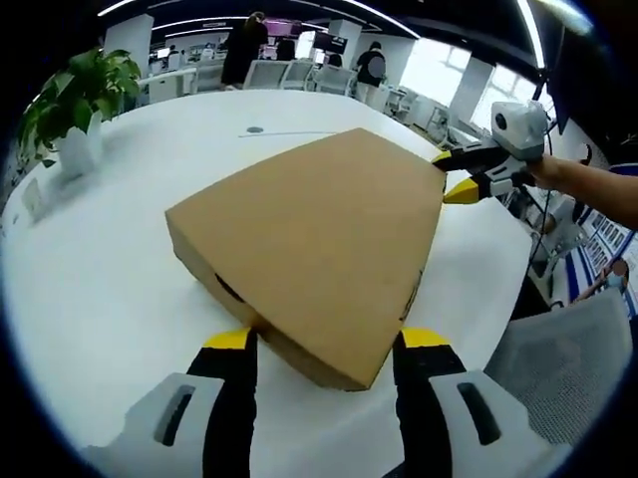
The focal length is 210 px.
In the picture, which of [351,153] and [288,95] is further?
[288,95]

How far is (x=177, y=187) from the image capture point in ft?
0.815

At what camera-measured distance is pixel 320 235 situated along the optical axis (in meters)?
0.121

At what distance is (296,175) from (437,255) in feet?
0.762

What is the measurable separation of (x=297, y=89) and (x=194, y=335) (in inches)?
111.06

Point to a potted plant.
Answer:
[74,100]

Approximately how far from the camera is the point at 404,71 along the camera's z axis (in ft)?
13.160

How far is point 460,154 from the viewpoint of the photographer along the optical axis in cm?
24.6

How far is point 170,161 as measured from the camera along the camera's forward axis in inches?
11.24

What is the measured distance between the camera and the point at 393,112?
3892 millimetres

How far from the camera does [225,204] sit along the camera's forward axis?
4.80 inches

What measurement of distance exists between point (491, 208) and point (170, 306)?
2.373 feet

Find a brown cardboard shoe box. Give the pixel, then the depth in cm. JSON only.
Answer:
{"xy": [309, 239], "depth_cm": 11.8}

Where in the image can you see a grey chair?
[568, 358]

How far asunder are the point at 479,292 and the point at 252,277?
0.313 metres

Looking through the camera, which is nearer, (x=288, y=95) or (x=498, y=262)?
(x=498, y=262)

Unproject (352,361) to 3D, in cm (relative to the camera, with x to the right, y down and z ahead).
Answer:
(1.1, 5.4, 7.9)

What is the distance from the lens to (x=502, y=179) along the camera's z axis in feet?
0.563

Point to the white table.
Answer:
(110,299)

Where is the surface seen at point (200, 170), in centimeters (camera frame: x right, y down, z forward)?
(-20.2, -10.6, 28.3)

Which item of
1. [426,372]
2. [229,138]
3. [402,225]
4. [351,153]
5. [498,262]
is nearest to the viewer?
[426,372]
